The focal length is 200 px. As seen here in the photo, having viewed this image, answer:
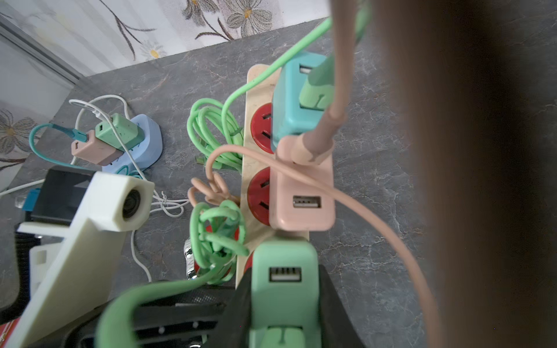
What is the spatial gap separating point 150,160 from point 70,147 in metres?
0.284

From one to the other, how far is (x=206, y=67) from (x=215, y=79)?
0.165 feet

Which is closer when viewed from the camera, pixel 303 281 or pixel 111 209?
pixel 303 281

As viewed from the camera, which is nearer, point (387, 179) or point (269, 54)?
point (387, 179)

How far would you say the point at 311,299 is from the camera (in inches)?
2.69

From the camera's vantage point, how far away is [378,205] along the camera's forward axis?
0.701 feet

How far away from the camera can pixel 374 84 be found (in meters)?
0.277

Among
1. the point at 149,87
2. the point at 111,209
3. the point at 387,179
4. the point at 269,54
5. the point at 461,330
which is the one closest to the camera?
the point at 111,209

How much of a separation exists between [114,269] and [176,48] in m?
0.531

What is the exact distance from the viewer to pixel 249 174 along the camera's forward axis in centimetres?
12.1

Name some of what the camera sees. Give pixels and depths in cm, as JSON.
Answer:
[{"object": "green adapter", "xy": [283, 265], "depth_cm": 7.1}, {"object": "green charger", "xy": [283, 289], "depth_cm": 6.9}]

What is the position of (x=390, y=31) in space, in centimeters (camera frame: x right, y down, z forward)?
(17.0, -20.3, 30.9)

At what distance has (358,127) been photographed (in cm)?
25.8

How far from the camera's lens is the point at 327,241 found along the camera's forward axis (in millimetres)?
214

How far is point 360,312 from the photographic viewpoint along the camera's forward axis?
0.182 m

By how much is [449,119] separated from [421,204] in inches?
4.15

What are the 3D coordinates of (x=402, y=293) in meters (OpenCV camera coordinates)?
(0.110, 0.106, 0.179)

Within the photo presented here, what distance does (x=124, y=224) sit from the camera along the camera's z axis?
111mm
